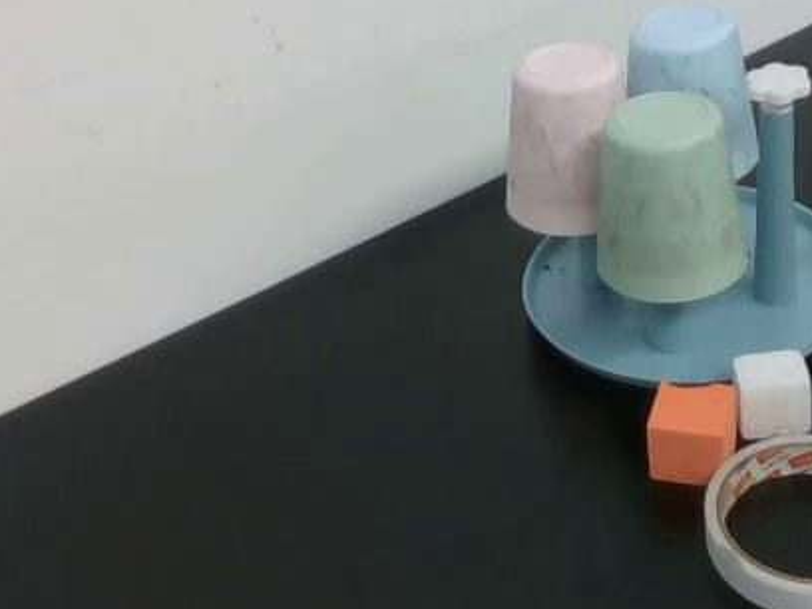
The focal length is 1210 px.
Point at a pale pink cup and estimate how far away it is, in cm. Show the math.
Position in the image: (570, 84)
Edges: (558, 236), (571, 43)
Apparent size = sqrt((571 - 558)^2 + (236 - 43)^2) = 193 px
True size ≈ 10.7 cm
Distance = focal length * true size / apparent size = 1210 * 10.7 / 193 = 67.1 cm
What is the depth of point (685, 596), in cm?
53.5
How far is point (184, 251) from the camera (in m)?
0.724
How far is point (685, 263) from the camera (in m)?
0.599
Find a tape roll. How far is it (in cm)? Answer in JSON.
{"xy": [805, 598], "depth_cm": 51.7}
